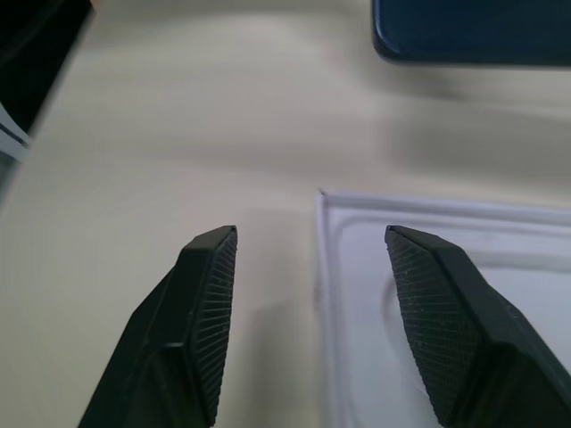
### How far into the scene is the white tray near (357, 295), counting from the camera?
13 cm

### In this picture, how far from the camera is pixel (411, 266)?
8 cm

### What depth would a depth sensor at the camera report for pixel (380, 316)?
13 cm

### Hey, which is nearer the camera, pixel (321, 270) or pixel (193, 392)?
pixel (193, 392)

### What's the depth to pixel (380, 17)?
14 cm

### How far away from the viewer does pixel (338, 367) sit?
12 cm

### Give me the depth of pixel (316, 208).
15 cm

